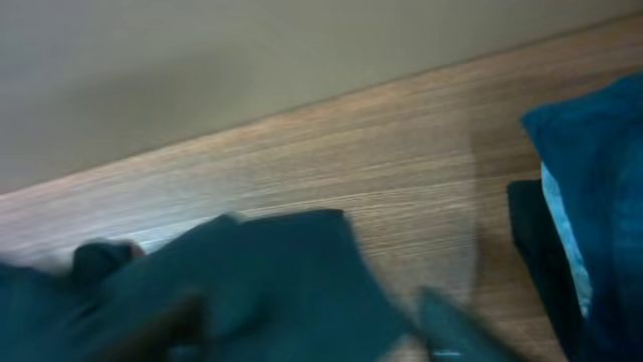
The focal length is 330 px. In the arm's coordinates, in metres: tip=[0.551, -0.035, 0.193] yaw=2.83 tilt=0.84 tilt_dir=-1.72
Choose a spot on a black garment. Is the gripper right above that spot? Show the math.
Black garment: pixel (537, 239)
Spot straight below the gripper: (362, 309)
Gap right in the image ≈ 0.141 m
Gap up in the image ≈ 0.051 m
Image right, in the arm's axes = (cos(yaw), sin(yaw)) = (cos(2.83), sin(2.83)) = (-0.952, 0.307)
Image up, in the arm's axes = (-sin(yaw), cos(yaw)) = (-0.307, -0.952)
Move = gap right × image right + gap up × image up = 0.141 × (-0.952, 0.307) + 0.051 × (-0.307, -0.952) = (-0.150, -0.005) m
Goal = tip + move = (0.551, -0.035) + (-0.150, -0.005) = (0.401, -0.040) m
Length of the move = √((-0.150)² + (-0.005)²) = 0.150 m
Lined up (within 0.02 m)? 0.150 ≥ 0.02, so no
